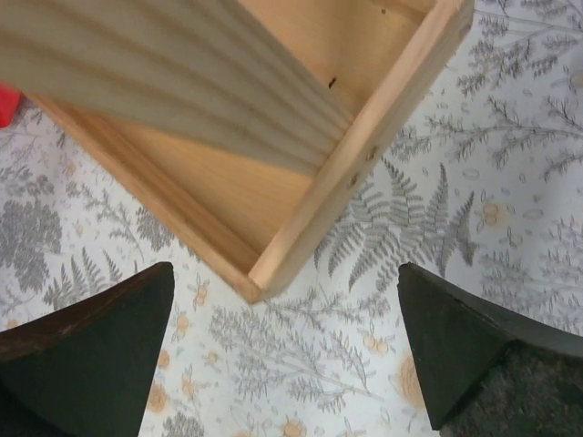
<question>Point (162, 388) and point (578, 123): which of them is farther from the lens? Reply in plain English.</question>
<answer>Point (162, 388).</answer>
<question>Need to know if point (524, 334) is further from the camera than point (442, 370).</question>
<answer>No.</answer>
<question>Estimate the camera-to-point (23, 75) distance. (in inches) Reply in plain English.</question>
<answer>Approximately 3.2 inches.</answer>
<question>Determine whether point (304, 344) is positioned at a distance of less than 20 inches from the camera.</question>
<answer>Yes.</answer>
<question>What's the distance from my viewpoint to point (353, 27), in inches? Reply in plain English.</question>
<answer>Its depth is about 11.4 inches.</answer>
